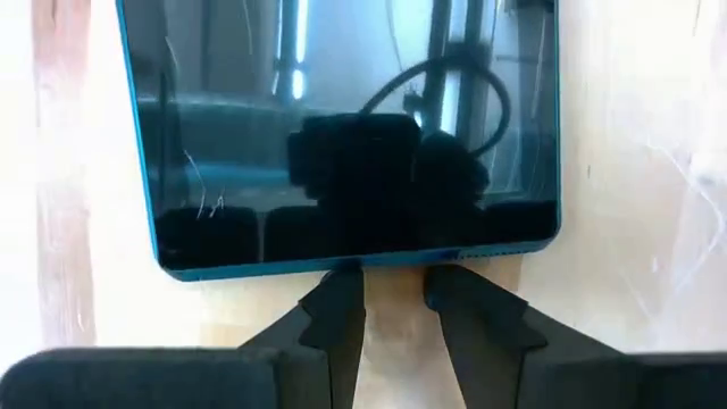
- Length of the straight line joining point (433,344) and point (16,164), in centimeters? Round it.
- 11 centimeters
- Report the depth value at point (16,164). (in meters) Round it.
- 0.09 meters
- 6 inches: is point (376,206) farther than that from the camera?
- Nope
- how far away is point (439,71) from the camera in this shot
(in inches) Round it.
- 3 inches
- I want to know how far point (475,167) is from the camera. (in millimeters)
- 84 millimeters
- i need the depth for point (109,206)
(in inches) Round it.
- 4 inches
